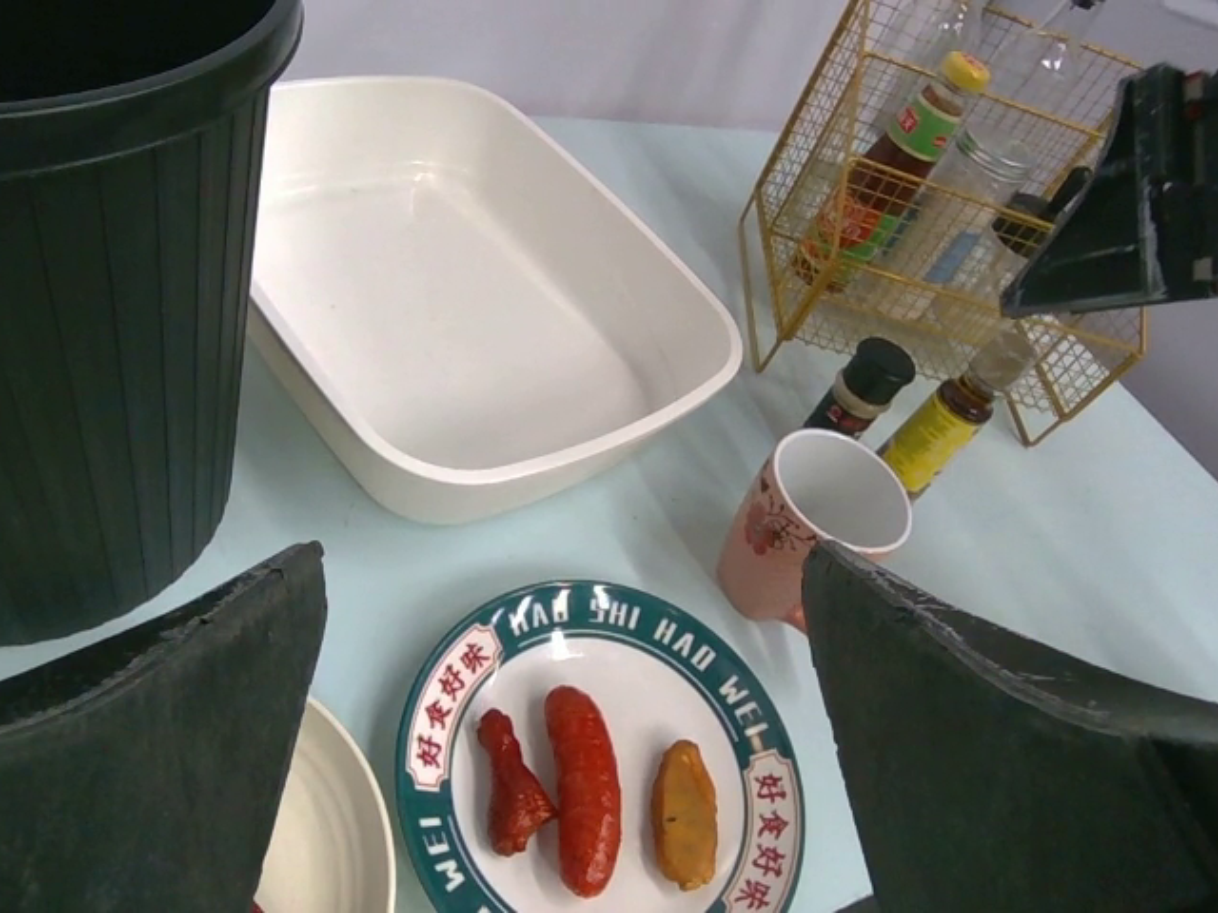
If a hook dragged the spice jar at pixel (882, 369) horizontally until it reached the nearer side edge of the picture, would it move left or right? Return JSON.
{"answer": "right"}
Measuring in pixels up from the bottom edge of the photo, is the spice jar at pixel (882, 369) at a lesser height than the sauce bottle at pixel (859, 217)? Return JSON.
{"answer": "yes"}
